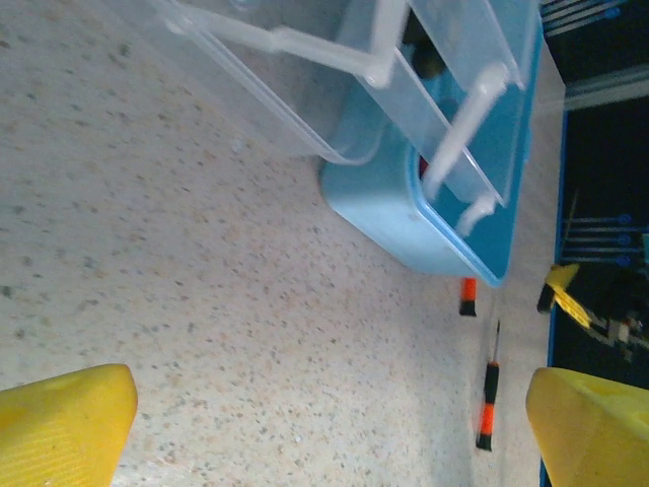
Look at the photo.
Operator: Please determine how far apart the case at (406, 228) and point (267, 410) are.
a: 131 mm
b: 71 mm
Robot: a
Operator: For this image, is point (471, 425) less than 220 mm away from the camera?
a: No
b: Yes
Robot: a
Operator: For this image, determine the depth of point (221, 27).
a: 136 mm
b: 63 mm
Robot: a
